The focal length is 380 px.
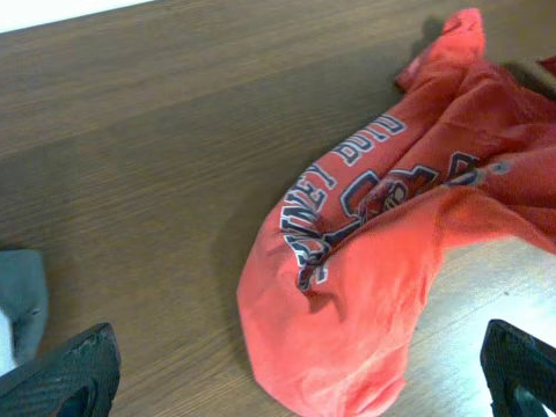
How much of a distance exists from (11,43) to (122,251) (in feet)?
0.879

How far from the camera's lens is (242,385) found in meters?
0.336

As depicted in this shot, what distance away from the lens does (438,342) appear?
0.366 m

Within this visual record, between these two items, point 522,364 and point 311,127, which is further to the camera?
point 311,127

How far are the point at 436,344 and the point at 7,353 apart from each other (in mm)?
362

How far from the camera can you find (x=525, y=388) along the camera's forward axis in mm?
76

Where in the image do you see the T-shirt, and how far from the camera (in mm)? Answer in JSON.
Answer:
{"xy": [360, 302], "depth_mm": 298}

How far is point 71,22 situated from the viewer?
44.1 cm

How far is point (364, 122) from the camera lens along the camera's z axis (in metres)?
0.440

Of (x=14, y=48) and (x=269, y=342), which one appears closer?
(x=269, y=342)

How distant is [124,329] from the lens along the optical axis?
1.122ft

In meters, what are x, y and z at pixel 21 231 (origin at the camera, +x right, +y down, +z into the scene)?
(-0.236, 0.021, 0.361)

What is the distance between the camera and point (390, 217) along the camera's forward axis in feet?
1.034

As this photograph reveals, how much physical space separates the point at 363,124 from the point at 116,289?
1.030 feet

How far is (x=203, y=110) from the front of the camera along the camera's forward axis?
0.422m

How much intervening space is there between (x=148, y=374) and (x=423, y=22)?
53.6 cm

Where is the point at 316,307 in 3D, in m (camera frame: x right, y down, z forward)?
(0.032, 0.081, 0.305)

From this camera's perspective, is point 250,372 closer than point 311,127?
Yes
